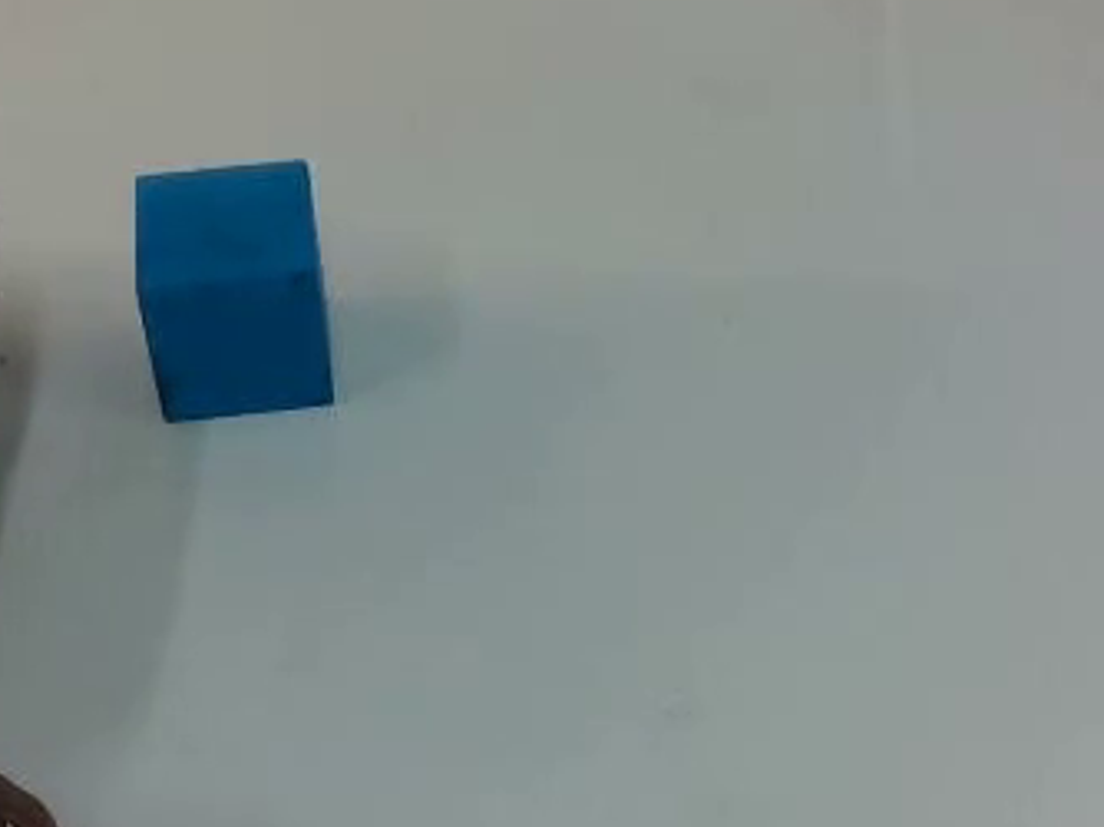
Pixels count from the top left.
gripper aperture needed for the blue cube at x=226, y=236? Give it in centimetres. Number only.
4.9
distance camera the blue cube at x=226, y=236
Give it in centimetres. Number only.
54.8
